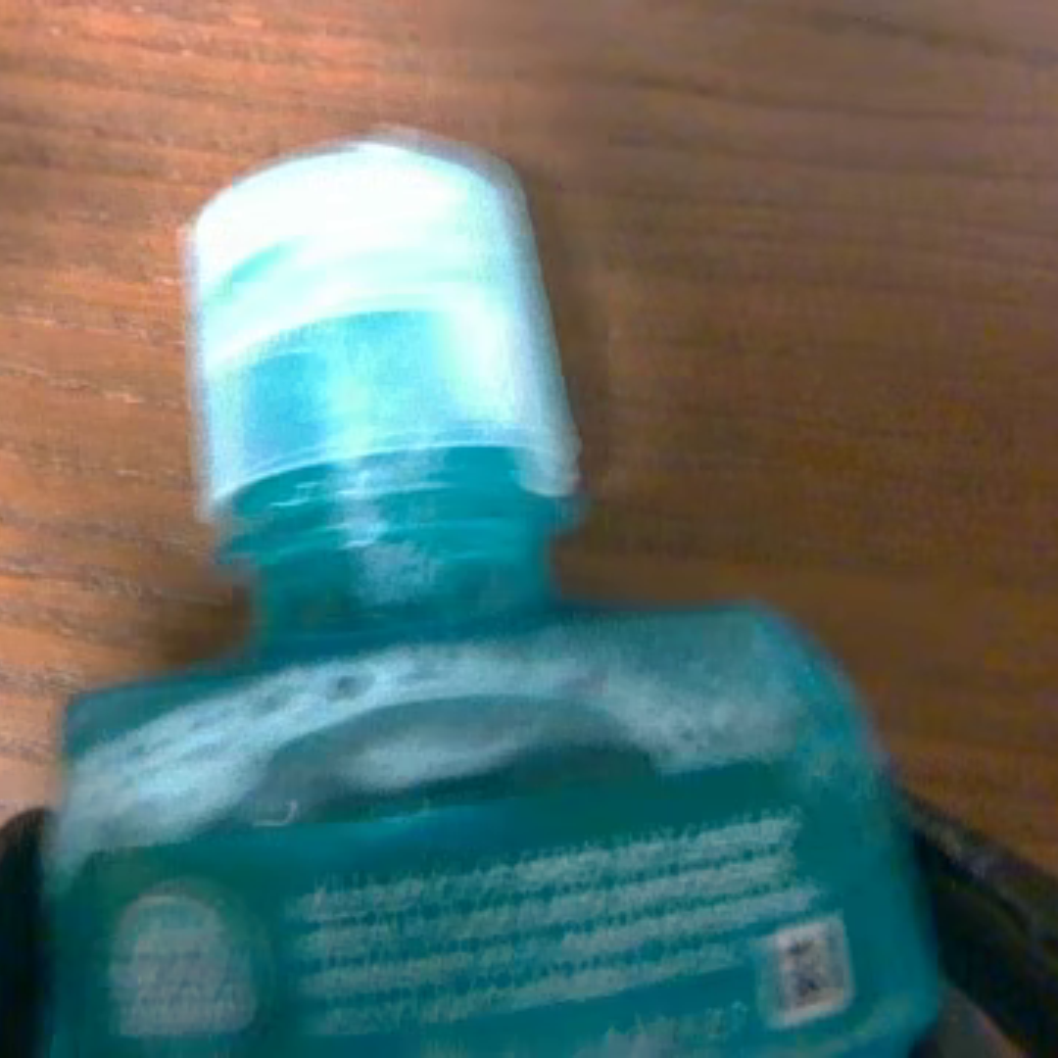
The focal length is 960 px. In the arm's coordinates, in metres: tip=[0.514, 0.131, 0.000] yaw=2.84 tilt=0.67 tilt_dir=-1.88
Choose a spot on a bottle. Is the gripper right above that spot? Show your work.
Bottle: at (489, 824)
Going straight down, the gripper lands at: (409, 874)
Gap right in the image ≈ 0.005 m
Gap up in the image ≈ 0.007 m
Image right, in the arm's axes = (cos(yaw), sin(yaw)) = (cos(2.84), sin(2.84)) = (-0.955, 0.297)
Image up, in the arm's axes = (-sin(yaw), cos(yaw)) = (-0.297, -0.955)
Move = gap right · image right + gap up · image up = 0.005 · (-0.955, 0.297) + 0.007 · (-0.297, -0.955) = (-0.007, -0.005) m
Target = tip + move = (0.514, 0.131) + (-0.007, -0.005) = (0.507, 0.126) m
Distance to move = √((-0.007)² + (-0.005)²) = 0.009 m
Lined up (within 0.02 m)? 0.009 < 0.02, so yes
